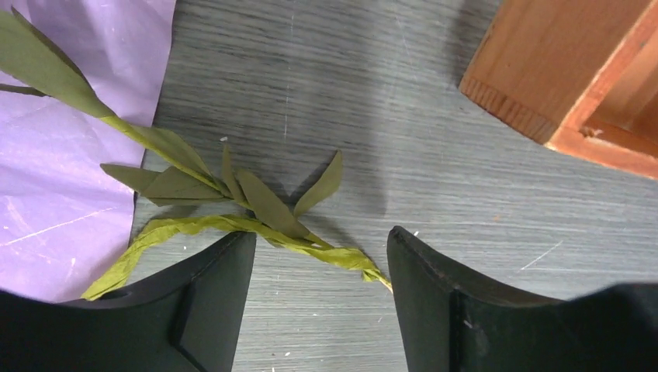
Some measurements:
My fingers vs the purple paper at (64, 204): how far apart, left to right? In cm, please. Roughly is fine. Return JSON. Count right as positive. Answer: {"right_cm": -9}
